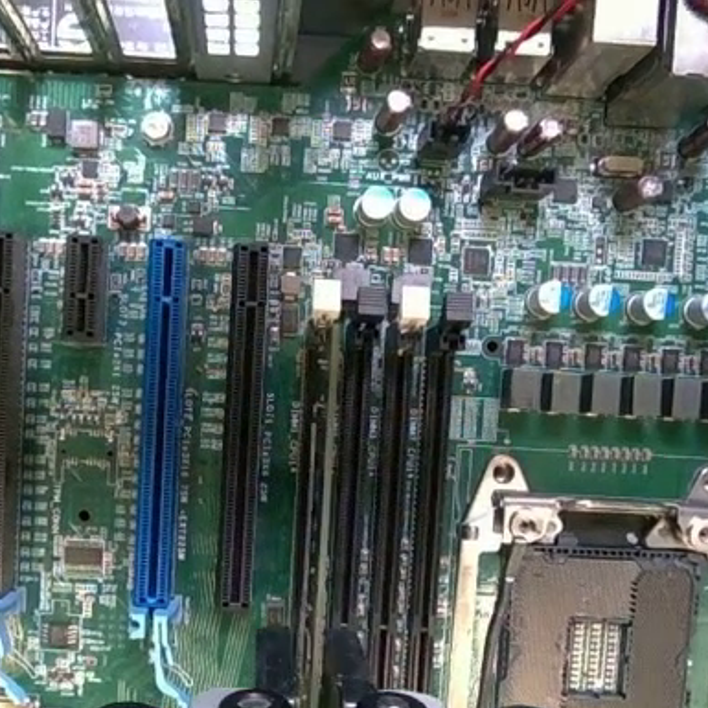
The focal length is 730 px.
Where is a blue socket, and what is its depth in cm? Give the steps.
Position in the image: (157, 420)
Endpoints: (152, 610), (170, 239)
Apparent size = √((170 - 152)² + (610 - 239)²) = 371 px
Actual size ≈ 8.9 cm
Depth = focal length × actual size / apparent size = 730 × 8.9 / 371 = 17.5 cm
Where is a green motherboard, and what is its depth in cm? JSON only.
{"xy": [87, 530], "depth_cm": 18.4}
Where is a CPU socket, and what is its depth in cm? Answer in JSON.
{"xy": [602, 629], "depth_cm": 18.5}
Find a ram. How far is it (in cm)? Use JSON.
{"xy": [317, 530], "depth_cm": 18.3}
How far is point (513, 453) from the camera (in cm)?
18.4
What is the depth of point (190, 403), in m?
0.183
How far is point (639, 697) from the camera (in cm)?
18.6
